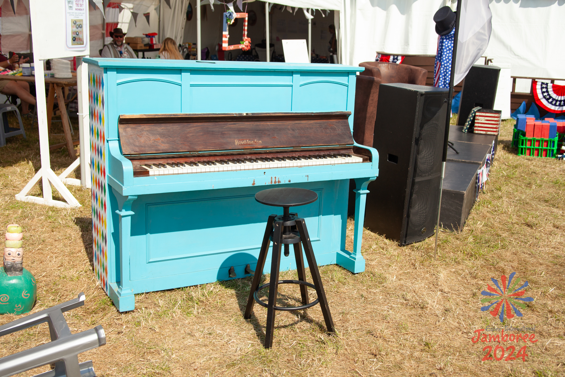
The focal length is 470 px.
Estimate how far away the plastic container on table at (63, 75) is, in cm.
611.7
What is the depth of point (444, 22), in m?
5.87
